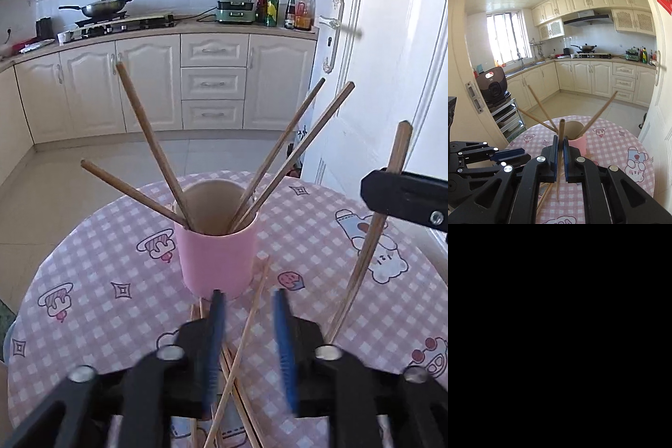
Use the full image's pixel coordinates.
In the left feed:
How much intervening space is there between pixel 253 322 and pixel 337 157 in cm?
64.7

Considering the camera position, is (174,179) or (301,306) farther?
(301,306)

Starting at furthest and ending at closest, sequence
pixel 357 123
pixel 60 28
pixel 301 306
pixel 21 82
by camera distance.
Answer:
pixel 60 28 → pixel 21 82 → pixel 357 123 → pixel 301 306

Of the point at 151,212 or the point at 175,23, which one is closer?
the point at 151,212

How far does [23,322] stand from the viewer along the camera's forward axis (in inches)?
11.16

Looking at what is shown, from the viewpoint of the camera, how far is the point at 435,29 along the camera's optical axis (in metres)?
0.329

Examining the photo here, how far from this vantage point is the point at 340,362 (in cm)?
7.0

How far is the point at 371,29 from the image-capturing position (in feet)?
1.688

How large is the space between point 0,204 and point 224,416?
6.392 ft

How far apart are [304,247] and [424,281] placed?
17.9 cm

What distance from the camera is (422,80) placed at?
404mm

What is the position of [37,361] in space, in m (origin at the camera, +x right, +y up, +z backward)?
(-0.212, -0.151, -0.251)

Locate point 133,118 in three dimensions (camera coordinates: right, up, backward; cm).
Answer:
(-61.9, 70.9, -182.8)

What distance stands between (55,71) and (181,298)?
76.18 inches

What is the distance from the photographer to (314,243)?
377 millimetres

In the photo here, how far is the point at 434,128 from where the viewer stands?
41.8cm

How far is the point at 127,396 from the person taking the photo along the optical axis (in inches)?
2.37
